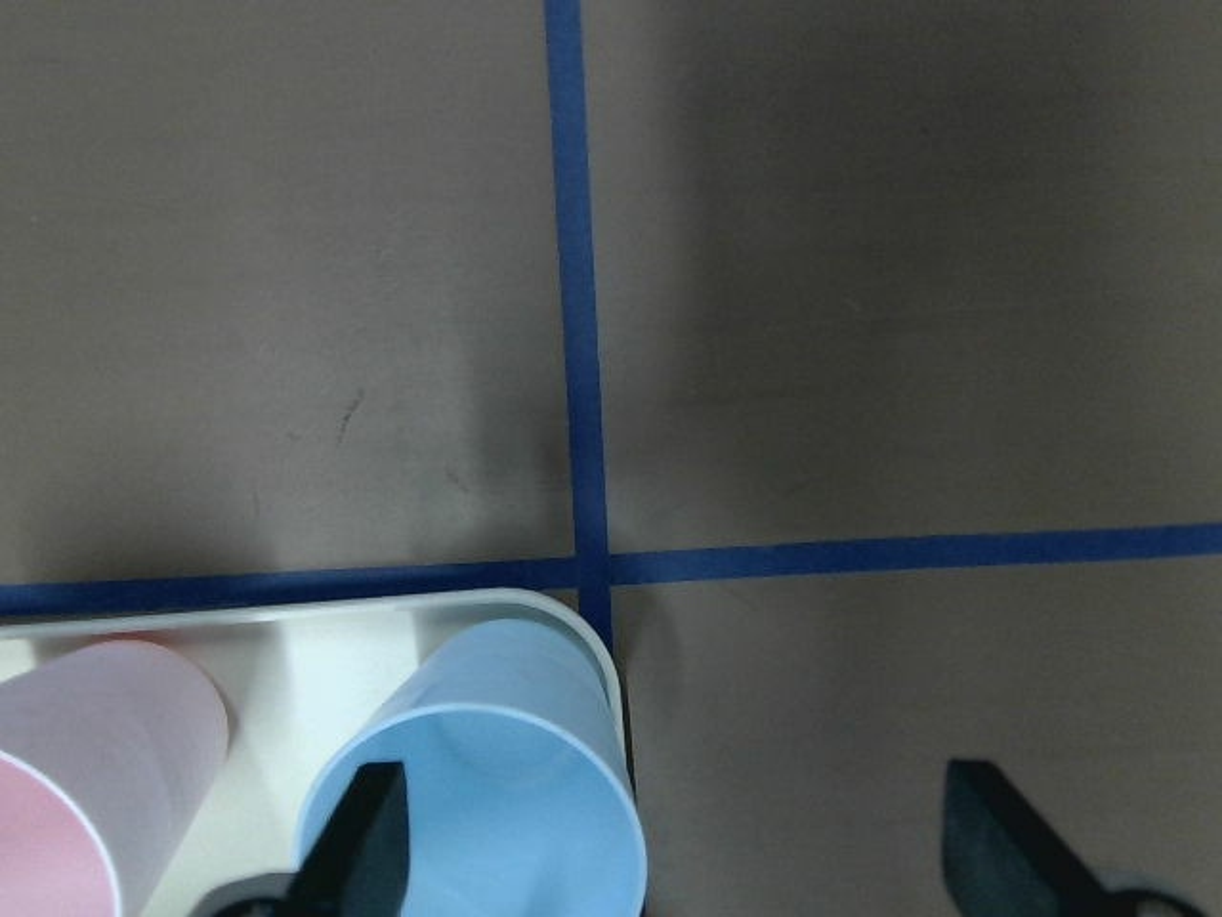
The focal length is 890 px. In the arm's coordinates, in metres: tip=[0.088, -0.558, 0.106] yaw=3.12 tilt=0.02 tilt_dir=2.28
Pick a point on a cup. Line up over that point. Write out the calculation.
Cup: pixel (524, 822)
Going straight down, the gripper lands at: (655, 605)
Offset right in the picture ≈ -0.040 m
Offset up in the picture ≈ -0.059 m
Picture right, in the arm's axes = (cos(yaw), sin(yaw)) = (cos(3.12), sin(3.12)) = (-1.000, 0.022)
Picture up, in the arm's axes = (-sin(yaw), cos(yaw)) = (-0.022, -1.000)
Move = offset right × picture right + offset up × picture up = -0.040 × (-1.000, 0.022) + (-0.059) × (-0.022, -1.000) = (0.041, 0.058) m
Goal = tip + move = (0.088, -0.558) + (0.041, 0.058) = (0.129, -0.500) m
Distance to move = √(0.041² + 0.058²) = 0.071 m
Lined up before the move (within 0.02 m)? 0.071 ≥ 0.02, so no
